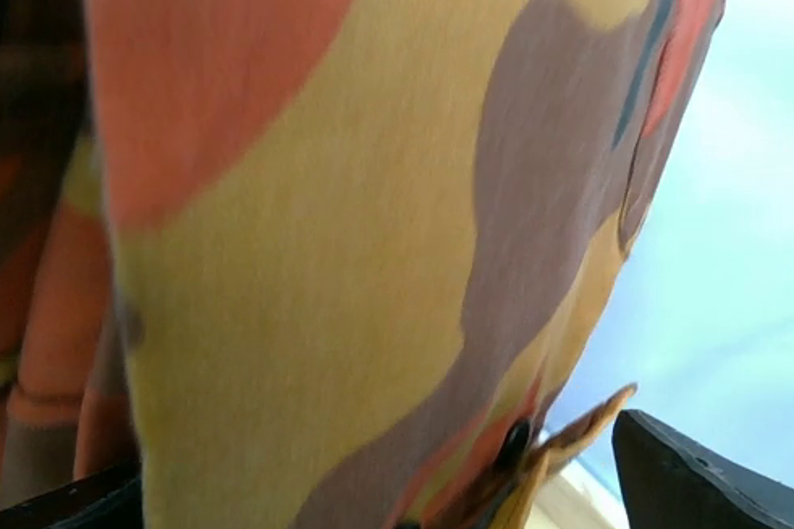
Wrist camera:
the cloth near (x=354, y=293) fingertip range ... 0.067 m
